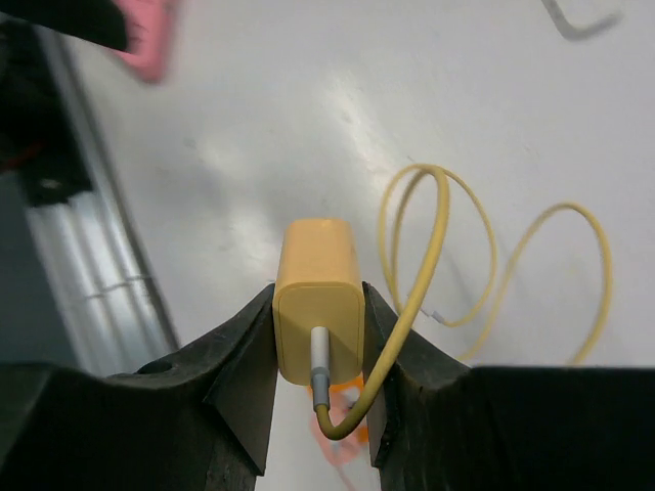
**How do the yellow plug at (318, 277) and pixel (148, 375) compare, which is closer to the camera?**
Pixel (148, 375)

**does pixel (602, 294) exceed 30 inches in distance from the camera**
No

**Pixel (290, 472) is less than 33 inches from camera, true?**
Yes

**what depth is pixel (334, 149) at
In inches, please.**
15.7 inches

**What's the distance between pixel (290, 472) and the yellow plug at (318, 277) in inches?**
13.4 inches

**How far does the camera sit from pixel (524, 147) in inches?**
15.0 inches

